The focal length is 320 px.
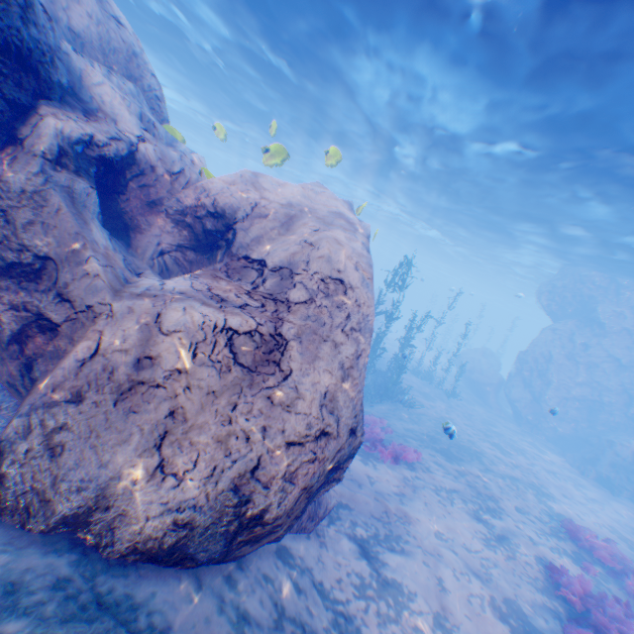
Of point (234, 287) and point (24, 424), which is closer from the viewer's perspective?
point (24, 424)

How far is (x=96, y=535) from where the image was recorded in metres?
3.37

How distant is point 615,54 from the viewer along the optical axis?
7.74 meters

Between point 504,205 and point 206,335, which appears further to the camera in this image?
point 504,205

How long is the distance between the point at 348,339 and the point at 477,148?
14240 millimetres

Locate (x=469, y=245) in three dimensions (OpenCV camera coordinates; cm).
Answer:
(1590, -751, 3316)

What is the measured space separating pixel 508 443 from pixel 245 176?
67.3 ft

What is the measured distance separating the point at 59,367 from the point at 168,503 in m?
2.18

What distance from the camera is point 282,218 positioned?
19.5ft

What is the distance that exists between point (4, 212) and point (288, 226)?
3958mm

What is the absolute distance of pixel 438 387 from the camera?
24.3 m

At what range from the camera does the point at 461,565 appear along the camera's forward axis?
7750 millimetres

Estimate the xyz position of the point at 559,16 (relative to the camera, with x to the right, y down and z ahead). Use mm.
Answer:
(5689, -7061, 7445)

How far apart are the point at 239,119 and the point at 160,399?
92.4 feet

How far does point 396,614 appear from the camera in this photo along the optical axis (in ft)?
19.2

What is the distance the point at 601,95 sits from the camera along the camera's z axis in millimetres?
9000

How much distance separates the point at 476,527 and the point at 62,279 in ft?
39.0

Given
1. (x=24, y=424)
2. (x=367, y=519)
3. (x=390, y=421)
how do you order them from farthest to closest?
(x=390, y=421) → (x=367, y=519) → (x=24, y=424)

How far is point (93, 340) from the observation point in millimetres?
3984

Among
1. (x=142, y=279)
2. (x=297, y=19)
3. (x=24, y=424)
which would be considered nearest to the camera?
(x=24, y=424)

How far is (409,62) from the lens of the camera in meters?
11.1

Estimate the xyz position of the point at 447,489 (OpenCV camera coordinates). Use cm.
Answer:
(446, 592, 1085)

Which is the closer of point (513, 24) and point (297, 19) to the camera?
point (513, 24)
